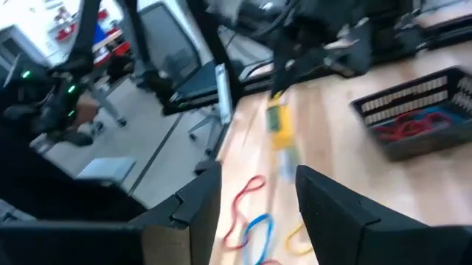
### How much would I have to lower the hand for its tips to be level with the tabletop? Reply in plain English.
The drop is 0.227 m.

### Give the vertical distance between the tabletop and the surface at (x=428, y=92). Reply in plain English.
Its height is 0.030 m.

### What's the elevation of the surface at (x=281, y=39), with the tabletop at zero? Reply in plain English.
It's 0.203 m up.

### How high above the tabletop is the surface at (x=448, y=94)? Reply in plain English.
Its height is 0.017 m.

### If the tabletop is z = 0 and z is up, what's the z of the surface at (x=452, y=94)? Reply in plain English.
Its height is 0.018 m.

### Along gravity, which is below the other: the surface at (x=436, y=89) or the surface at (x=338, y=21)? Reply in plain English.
It's the surface at (x=436, y=89).

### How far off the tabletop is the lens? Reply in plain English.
The camera is at 0.305 m.

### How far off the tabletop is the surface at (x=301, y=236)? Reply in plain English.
It's 0.000 m up.

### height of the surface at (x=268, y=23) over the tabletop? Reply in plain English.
It's 0.222 m up.

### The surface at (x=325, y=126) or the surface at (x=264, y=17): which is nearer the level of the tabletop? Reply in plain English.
The surface at (x=325, y=126) is lower.

